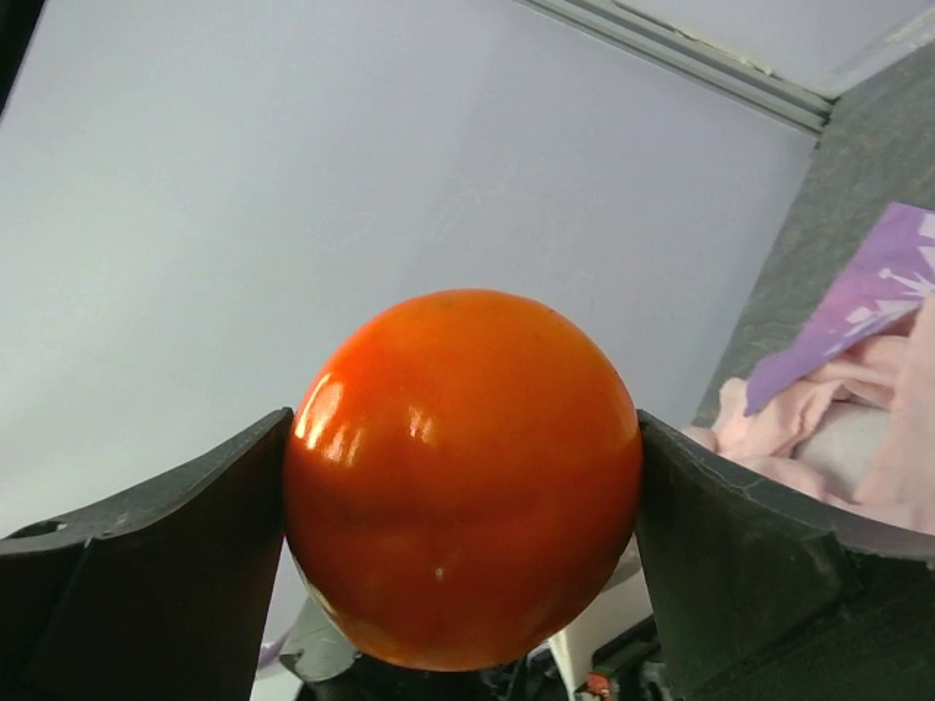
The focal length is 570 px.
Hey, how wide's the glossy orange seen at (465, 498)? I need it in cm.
approx. 7.5 cm

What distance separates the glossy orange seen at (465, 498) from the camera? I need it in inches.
approx. 4.0 in

